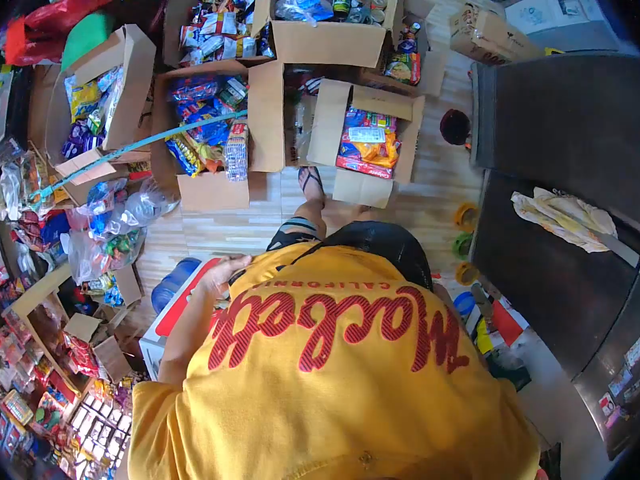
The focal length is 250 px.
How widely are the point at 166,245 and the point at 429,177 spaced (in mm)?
1521

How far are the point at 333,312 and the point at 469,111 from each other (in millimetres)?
1323

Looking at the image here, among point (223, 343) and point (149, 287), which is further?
point (149, 287)

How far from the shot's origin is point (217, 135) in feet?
2.698

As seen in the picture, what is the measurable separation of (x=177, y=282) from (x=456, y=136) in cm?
169.5

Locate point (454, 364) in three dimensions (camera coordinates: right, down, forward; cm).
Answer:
(11.0, 10.1, 15.9)

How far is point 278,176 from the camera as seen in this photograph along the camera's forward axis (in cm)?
115.9

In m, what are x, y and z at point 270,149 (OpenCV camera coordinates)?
(-0.169, -0.309, 0.788)

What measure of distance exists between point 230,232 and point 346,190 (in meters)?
0.723

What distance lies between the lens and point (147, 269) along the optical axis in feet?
4.468

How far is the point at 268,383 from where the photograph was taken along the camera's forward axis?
0.147 m

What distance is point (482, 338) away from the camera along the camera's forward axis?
4.043 ft

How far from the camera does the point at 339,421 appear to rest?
13.4 cm

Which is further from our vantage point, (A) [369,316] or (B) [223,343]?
(A) [369,316]

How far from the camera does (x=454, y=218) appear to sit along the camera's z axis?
123.4 cm

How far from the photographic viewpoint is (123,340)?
151.2 centimetres

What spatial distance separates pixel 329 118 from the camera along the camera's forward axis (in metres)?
0.838

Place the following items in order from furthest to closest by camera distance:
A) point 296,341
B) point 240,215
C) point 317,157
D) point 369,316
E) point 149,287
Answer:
point 149,287 → point 240,215 → point 317,157 → point 369,316 → point 296,341

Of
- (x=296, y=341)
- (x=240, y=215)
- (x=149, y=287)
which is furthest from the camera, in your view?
(x=149, y=287)

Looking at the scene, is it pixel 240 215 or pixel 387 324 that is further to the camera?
pixel 240 215

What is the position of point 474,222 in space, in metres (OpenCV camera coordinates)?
(0.906, -0.099, 1.229)

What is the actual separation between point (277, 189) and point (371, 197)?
49.9 cm

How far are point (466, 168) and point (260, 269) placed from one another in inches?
46.51
